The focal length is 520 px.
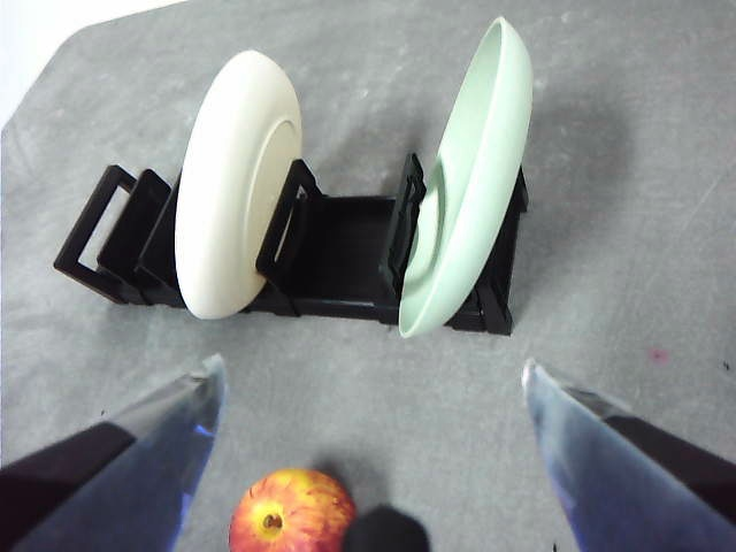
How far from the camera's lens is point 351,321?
423 mm

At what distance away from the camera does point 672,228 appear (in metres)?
0.363

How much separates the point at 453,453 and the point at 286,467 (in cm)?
12.5

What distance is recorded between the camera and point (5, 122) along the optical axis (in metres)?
0.841

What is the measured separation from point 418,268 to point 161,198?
284 millimetres

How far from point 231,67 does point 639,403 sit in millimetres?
324

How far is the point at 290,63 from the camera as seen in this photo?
0.630 meters

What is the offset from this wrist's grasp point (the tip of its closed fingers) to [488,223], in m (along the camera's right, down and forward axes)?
(0.053, -0.050, 0.115)

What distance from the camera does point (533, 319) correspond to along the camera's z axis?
0.368m

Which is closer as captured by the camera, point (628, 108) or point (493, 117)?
point (493, 117)

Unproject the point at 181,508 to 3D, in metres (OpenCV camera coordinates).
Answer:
(-0.041, 0.049, 0.108)

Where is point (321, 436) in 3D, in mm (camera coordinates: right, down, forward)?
(-41, 120, 383)

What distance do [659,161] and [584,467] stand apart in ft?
1.164

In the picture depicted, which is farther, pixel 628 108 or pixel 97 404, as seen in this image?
pixel 97 404

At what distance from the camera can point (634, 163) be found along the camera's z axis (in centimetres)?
39.8

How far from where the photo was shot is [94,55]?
0.836 m

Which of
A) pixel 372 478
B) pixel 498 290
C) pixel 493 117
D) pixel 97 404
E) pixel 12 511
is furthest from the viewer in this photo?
pixel 97 404

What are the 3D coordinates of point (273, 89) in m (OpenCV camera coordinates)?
(-0.070, -0.124, 0.348)

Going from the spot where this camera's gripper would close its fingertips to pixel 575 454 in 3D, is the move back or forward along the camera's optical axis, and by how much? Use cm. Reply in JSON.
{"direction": "back", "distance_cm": 2.6}

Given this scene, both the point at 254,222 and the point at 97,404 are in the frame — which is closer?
the point at 254,222

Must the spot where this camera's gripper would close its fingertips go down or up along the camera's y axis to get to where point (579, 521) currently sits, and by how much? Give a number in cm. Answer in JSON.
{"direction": "down", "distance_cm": 2.5}

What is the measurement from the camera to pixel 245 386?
429mm

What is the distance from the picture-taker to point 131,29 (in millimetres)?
837

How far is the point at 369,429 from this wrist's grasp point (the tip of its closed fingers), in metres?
0.254

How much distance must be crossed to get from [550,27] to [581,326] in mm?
312

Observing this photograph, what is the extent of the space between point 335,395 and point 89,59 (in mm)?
759

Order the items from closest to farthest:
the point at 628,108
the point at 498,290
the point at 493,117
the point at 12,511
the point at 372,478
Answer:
the point at 12,511 → the point at 493,117 → the point at 498,290 → the point at 372,478 → the point at 628,108
